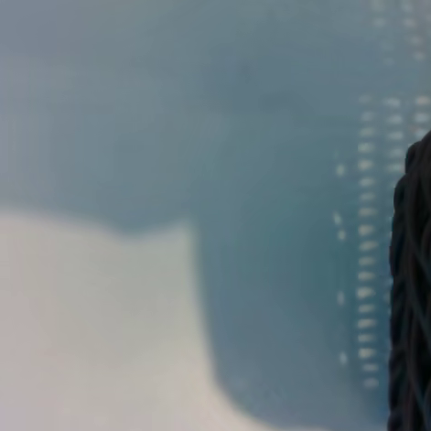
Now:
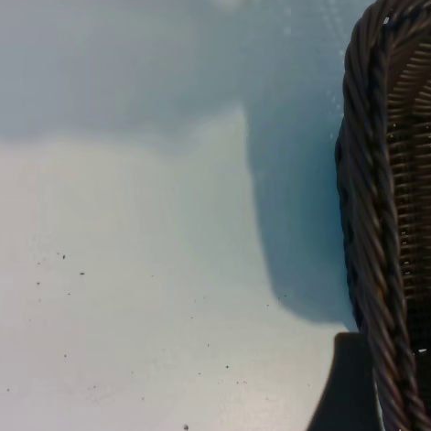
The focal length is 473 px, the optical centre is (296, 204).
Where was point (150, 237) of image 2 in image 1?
[60, 297]
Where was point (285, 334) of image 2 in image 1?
out of view
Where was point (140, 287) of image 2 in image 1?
[42, 385]
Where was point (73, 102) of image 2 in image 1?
out of view
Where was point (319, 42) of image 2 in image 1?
out of view
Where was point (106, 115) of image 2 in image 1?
out of view
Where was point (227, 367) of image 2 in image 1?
out of view
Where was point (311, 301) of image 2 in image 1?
[331, 387]
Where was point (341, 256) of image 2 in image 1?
[379, 315]
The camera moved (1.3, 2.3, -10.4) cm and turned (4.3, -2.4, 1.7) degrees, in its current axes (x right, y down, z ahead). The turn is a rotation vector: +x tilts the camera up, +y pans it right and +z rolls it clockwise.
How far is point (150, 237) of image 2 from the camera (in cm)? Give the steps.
Match in image 1: (60, 297)
Lens distortion: small
Without the rotation = (60, 297) rotated by (-4.3, 2.4, -1.7) degrees = (84, 339)
Shift in y = 339 - 237 = 102 px
Pixels from centre = 339 - 204 = 135 px
Depth = (focal length * move down - pixels from centre * move ahead) / shift = (473 * 2.3 - 135 * (-10.4)) / 102 = (1087.9 - (-1404)) / 102 = 2491.9 / 102 = 24.4 cm
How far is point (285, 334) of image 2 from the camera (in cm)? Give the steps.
Match in image 1: out of view, so can't triangulate
Estimated depth ~ 26.4 cm
